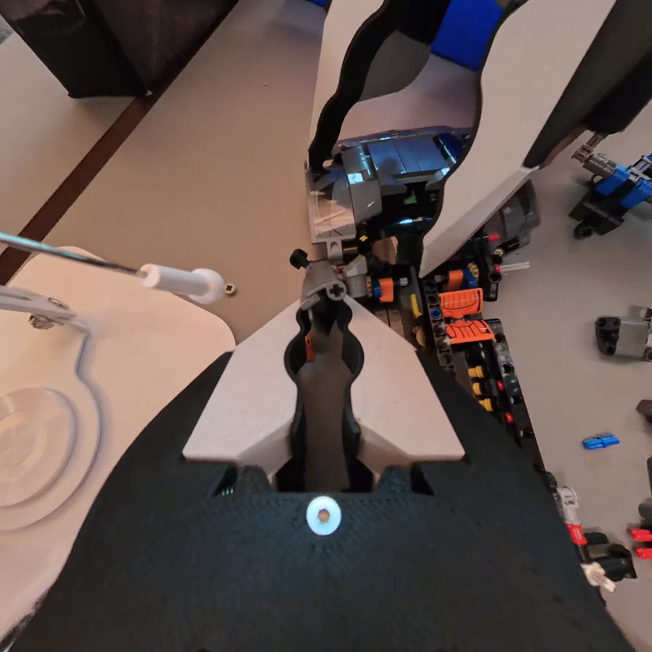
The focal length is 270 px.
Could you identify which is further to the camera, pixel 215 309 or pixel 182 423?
pixel 215 309

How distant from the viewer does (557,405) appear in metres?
0.16

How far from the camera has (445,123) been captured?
0.22 m

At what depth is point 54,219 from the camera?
205 mm

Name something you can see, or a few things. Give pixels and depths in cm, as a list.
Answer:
- table [212, 158]: 21.6 cm

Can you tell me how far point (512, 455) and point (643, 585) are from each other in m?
0.17

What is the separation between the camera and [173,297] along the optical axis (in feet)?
0.60

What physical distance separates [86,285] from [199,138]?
143mm

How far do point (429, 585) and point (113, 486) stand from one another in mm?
62

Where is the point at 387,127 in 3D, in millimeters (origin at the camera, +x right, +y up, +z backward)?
(49, 159, -219)

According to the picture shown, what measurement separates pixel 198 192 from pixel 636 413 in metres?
0.32

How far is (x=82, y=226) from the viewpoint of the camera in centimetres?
20.3

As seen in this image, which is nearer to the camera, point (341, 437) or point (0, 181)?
point (341, 437)

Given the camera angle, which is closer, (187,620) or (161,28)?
(187,620)

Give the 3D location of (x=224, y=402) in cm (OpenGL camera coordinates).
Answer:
(-2.8, -2.1, -7.6)

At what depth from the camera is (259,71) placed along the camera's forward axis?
0.24 metres

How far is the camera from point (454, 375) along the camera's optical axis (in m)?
0.14

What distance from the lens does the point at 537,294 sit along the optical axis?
7.08 inches
